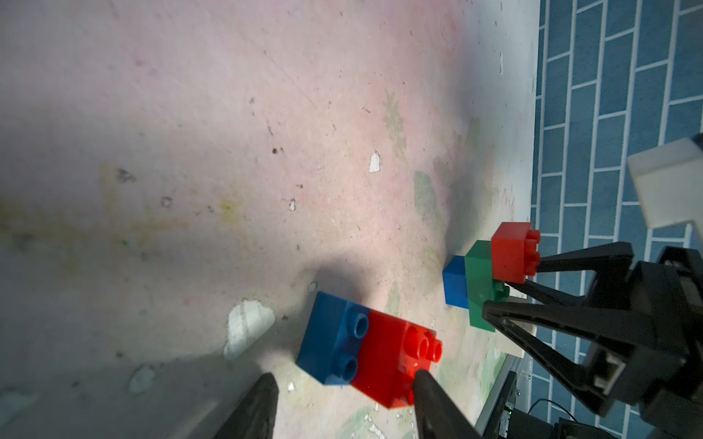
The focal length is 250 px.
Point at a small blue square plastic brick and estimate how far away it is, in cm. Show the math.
Location: (338, 325)
Opposite edges: (305, 332), (359, 349)
Span in pixels = √((359 - 305)² + (349 - 332)²) = 57 px
Physical span ≈ 2.3 cm
Distance = focal length · physical span / span in pixels = 250 · 2.3 / 57 = 10.1 cm
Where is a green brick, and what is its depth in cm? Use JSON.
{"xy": [484, 288], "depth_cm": 18.5}
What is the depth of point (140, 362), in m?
0.066
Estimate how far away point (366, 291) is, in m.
0.131
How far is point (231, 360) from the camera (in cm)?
8.3
